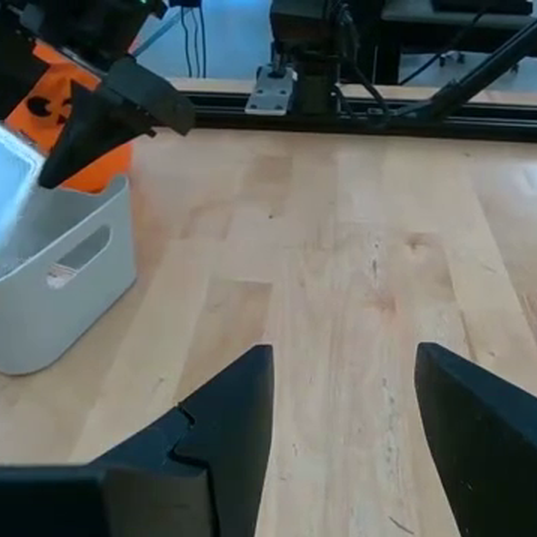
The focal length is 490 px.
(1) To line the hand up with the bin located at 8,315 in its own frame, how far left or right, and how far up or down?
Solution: 17.2 centimetres to the left; 5.8 centimetres down
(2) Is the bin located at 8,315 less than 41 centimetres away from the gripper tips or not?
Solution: yes
